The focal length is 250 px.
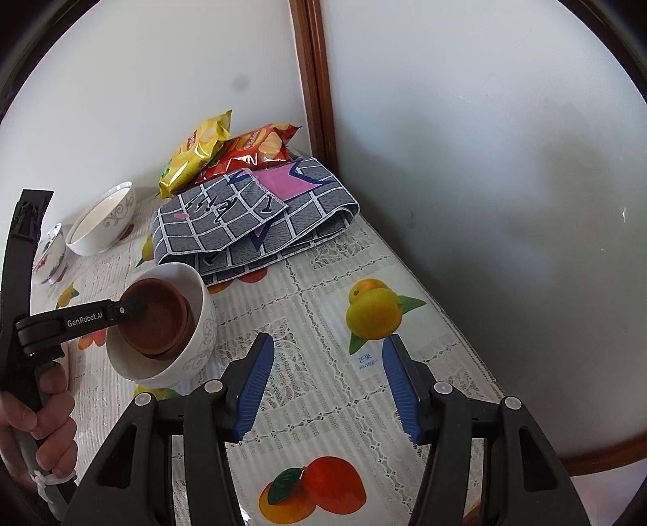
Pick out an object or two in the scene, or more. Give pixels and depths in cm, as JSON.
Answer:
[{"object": "white bowl", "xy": [201, 323], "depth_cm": 17.0}]

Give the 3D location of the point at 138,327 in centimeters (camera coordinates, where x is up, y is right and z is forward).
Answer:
(-4.7, -17.5, 17.6)

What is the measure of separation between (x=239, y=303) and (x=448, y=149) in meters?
0.316

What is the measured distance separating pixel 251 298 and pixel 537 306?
33.4cm

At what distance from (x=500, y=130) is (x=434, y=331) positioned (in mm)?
222

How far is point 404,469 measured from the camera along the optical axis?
138mm

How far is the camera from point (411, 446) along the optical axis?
14.9 cm

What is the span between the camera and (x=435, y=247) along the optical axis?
1.256 feet

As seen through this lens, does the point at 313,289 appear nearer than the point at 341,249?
Yes

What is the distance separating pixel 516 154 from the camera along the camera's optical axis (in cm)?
18.0

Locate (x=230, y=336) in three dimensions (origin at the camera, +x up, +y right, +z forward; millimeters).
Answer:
(-59, -96, 225)

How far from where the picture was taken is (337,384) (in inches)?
7.47

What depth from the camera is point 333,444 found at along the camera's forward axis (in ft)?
0.520

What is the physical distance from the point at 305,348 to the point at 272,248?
11.7 cm

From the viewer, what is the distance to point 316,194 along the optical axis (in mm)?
285

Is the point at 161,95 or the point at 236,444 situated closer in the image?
the point at 236,444

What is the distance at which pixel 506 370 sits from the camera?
29.5cm

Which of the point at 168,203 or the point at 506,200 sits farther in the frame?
the point at 168,203
